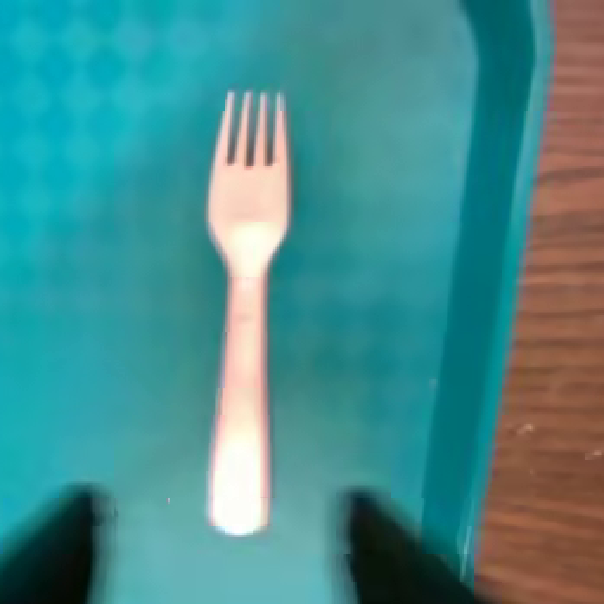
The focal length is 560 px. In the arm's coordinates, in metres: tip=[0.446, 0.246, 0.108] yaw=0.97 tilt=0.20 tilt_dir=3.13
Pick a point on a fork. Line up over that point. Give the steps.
Fork: at (243, 312)
Spot straight below the gripper: (254, 338)
Gap right in the picture ≈ -0.003 m
Gap up in the picture ≈ 0.010 m
Picture right, in the arm's axes = (cos(yaw), sin(yaw)) = (cos(0.97), sin(0.97)) = (0.565, 0.825)
Picture up, in the arm's axes = (-sin(yaw), cos(yaw)) = (-0.825, 0.565)
Move = gap right × picture right + gap up × picture up = -0.003 × (0.565, 0.825) + 0.010 × (-0.825, 0.565) = (-0.010, 0.003) m
New position = tip + move = (0.446, 0.246) + (-0.010, 0.003) = (0.436, 0.249) m
Length of the move = √((-0.010)² + 0.003²) = 0.010 m
Lined up before moving (within 0.02 m)? 0.010 < 0.02, so yes
